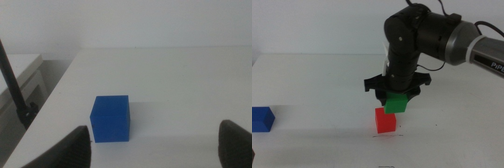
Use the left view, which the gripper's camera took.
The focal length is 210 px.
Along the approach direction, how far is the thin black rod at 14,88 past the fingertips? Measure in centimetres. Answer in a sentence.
The approach depth from the fingertips to the thin black rod at 14,88 is about 31.7 centimetres.
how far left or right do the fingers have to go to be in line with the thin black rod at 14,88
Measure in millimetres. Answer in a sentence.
Seen from the wrist camera, the thin black rod at 14,88 is offset from the fingertips by 289 millimetres to the left.
